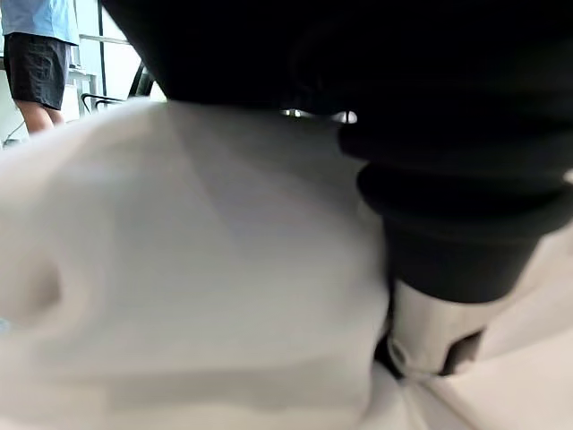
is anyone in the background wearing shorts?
Yes, someone at the top left is wearing dark shorts.
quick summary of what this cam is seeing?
A close-up of bulging white material against a black ribbed part with a metallic-looking end, with a person partly visible in the background at top left.
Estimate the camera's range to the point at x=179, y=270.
About 7.2 cm.
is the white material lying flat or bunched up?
It's bunched up, with a big raised fold filling much of the view.
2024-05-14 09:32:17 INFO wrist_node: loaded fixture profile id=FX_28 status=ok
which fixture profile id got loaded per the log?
The loaded fixture profile id is FX_28.
